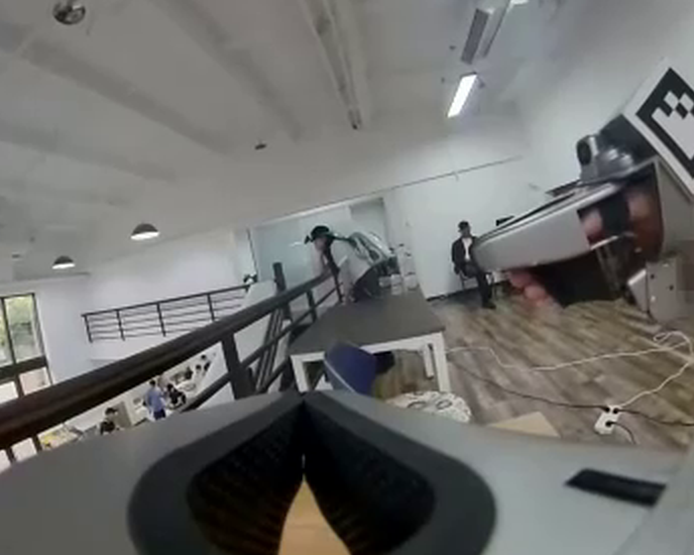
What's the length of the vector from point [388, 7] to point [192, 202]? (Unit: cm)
471.5 cm
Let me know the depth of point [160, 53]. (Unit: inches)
87.4 in
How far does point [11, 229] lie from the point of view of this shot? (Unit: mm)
3677 mm
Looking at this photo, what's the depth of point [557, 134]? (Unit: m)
4.177 m
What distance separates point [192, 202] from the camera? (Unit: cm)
528.6 cm
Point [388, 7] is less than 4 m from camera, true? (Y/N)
Y
